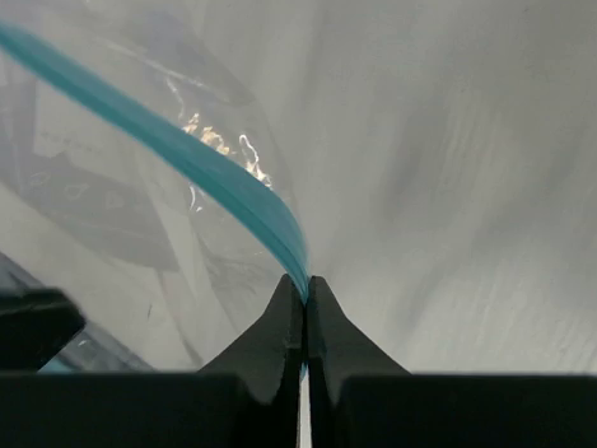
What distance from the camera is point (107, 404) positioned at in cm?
3.3

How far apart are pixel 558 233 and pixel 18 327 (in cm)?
19.8

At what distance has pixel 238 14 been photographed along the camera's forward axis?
266mm

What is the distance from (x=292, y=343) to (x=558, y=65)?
0.533 feet

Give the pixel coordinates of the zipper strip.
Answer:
(153, 141)

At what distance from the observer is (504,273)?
0.21 metres

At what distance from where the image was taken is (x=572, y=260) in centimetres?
19.8

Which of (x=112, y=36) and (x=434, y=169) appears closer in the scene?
(x=434, y=169)

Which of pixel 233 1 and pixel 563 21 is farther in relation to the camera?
pixel 233 1

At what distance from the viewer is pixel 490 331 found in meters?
0.22

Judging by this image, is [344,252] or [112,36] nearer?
[344,252]

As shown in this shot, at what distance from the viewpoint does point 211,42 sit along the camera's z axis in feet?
0.92

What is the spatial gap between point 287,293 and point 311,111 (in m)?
0.15

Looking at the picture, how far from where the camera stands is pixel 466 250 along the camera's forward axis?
221 millimetres

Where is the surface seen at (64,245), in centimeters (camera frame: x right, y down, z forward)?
(-18.3, 1.6, 39.3)

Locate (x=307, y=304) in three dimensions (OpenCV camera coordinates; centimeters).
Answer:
(0.2, 1.9, 11.9)

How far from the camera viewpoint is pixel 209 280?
0.31m

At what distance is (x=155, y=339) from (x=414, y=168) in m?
0.23
